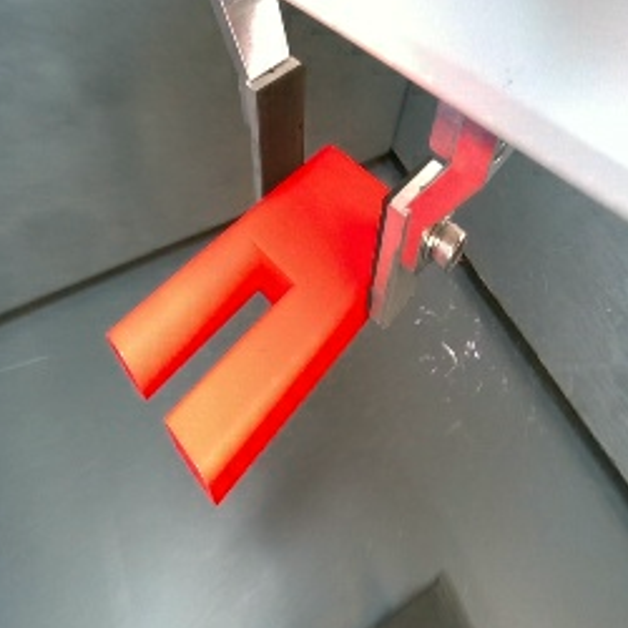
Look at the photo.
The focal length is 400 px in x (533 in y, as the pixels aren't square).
| relative depth the spot at (207, 172) wrt the spot at (541, 79) (cm) | 20.2 |
| depth reading for the spot at (114, 154) (cm) | 24.0 |
| the spot at (352, 375) to the spot at (272, 393) depth separation (cm) | 12.2 |
| camera-to-spot at (418, 332) distance (cm) | 25.6 |
| the spot at (18, 375) range from camera (cm) | 22.4 |
| the spot at (18, 375) ↔ the spot at (114, 154) distance (cm) | 11.4 |
| distance the spot at (418, 332) to the spot at (541, 79) (cm) | 20.0 |
